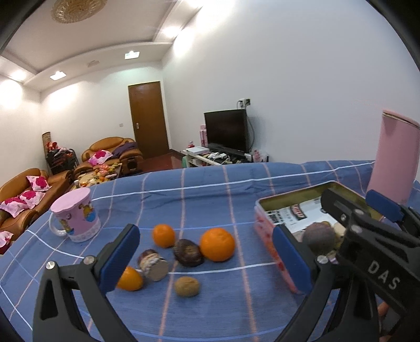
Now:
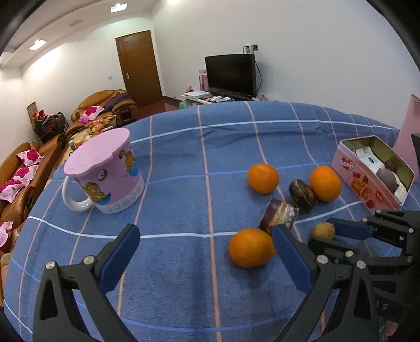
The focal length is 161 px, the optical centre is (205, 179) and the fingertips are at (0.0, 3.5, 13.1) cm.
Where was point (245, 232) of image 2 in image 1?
[126, 269]
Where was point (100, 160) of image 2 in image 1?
[67, 207]
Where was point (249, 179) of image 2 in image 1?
[153, 234]
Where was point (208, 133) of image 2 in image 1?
[147, 197]
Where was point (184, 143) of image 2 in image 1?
[130, 203]
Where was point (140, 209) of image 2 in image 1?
[90, 243]
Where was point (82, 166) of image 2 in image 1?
[58, 208]
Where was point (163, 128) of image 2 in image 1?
[121, 190]
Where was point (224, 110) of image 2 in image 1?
[161, 178]
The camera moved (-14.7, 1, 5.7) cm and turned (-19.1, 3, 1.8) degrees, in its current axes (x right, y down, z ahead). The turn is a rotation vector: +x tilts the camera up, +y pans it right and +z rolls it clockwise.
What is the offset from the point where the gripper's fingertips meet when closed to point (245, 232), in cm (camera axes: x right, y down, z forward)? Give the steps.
In image 1: (126, 269)
Lens distortion: too large to triangulate
Estimated depth ~ 12.4 cm
Right of the camera ~ 3.3 cm
Down from the camera ~ 4.3 cm
Offset = (right, down, depth) - fingertips = (3.3, 4.3, 12.4) - (0.0, 3.5, 13.1) = (3.3, 0.8, -0.7) cm
Between the fingers? maybe
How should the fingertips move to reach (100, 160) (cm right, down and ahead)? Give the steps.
In image 1: (67, 207)
Lens distortion: too large to triangulate
Estimated depth ~ 14.1 cm
Right of the camera ~ -10.9 cm
Down from the camera ~ -2.1 cm
Offset = (right, down, depth) - fingertips = (-10.9, -2.1, 14.1) - (0.0, 3.5, 13.1) = (-10.9, -5.6, 1.0) cm
Between the fingers? no
